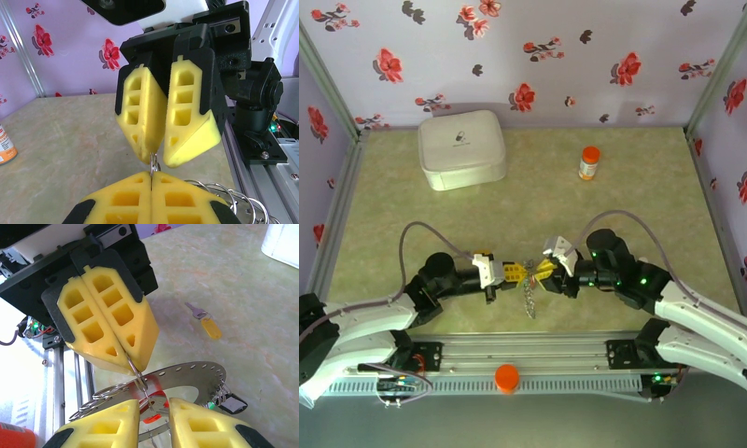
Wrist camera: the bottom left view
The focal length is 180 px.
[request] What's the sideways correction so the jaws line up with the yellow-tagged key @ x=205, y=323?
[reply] 99 mm right
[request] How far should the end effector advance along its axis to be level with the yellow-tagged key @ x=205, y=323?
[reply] 244 mm
